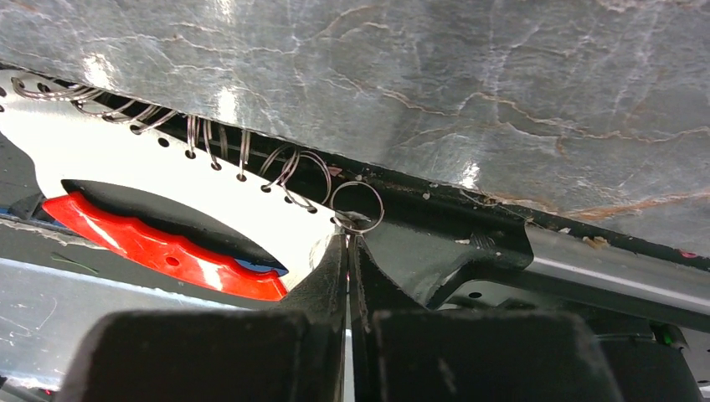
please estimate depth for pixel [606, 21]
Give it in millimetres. 88 mm
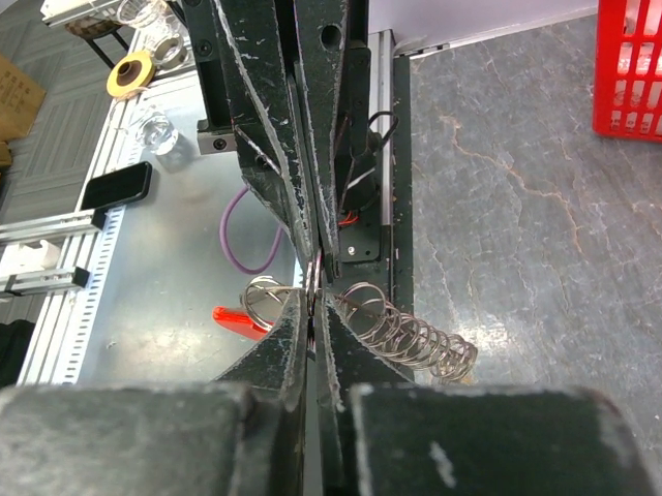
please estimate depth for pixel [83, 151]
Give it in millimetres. 2258 mm
